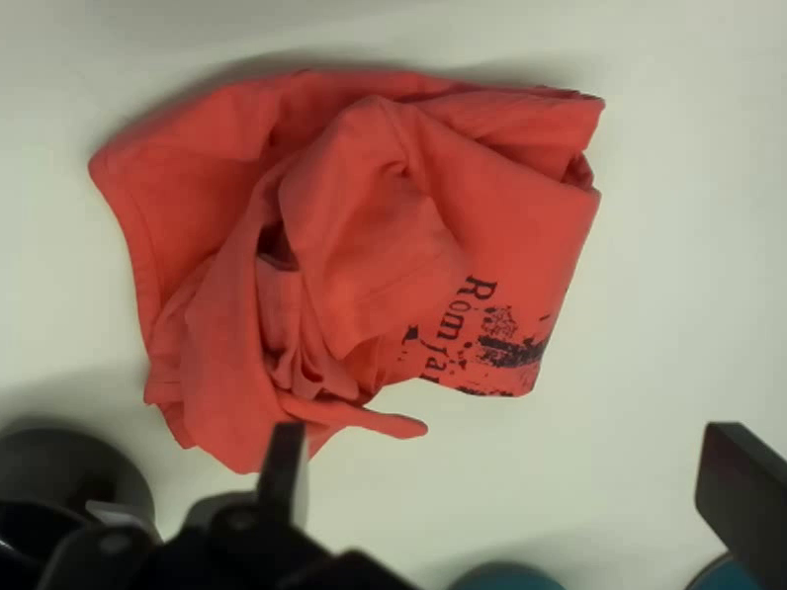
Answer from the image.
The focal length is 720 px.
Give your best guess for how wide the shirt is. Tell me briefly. Probably around 0.236 meters.
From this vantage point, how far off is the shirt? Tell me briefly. I'd say 0.323 meters.
